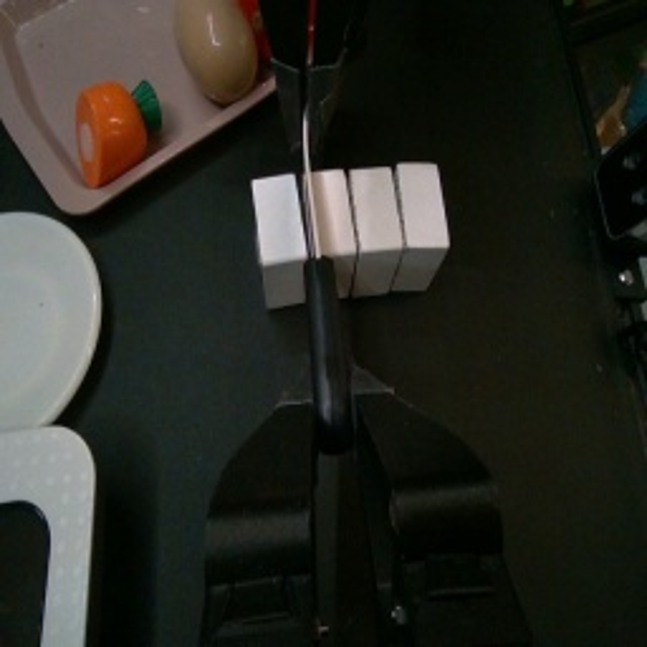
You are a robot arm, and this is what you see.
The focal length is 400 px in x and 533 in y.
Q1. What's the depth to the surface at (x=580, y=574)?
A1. 0.202 metres

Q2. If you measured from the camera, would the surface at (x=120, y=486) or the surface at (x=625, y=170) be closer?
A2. the surface at (x=120, y=486)

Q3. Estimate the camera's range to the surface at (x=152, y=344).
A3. 0.225 metres

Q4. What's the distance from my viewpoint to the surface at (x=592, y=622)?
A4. 0.196 metres

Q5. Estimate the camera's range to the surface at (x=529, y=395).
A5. 0.228 metres

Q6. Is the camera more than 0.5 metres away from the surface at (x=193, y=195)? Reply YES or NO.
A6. NO

